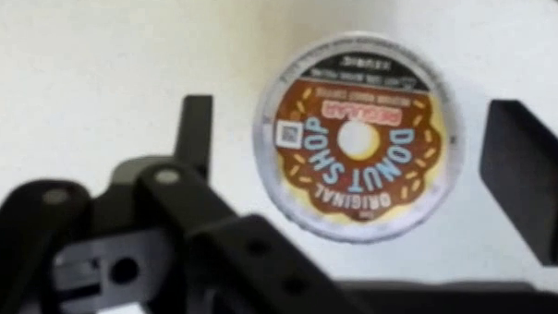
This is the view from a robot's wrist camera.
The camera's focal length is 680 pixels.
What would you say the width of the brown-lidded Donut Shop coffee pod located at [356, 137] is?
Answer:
4.8 centimeters
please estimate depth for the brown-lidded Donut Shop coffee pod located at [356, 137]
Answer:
15.8 centimeters
